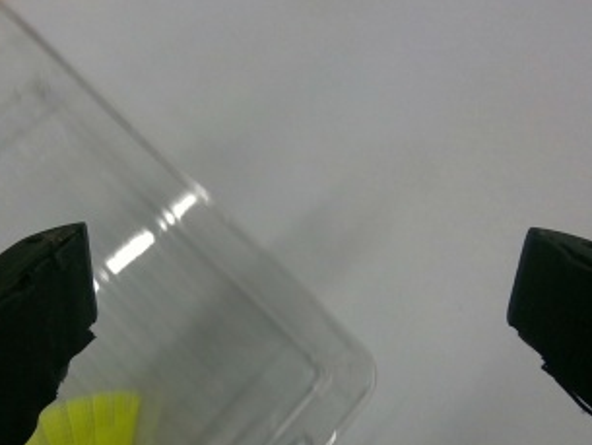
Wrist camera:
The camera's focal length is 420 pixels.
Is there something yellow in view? Yes, there is something yellow near the bottom left.
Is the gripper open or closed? It's open.
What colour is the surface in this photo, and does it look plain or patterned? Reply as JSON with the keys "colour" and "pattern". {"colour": "light grey", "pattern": "plain"}
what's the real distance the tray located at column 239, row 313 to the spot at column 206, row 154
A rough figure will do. Between the tray located at column 239, row 313 and the spot at column 206, row 154, the distance is 9 cm.
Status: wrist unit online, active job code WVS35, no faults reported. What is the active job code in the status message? WVS35
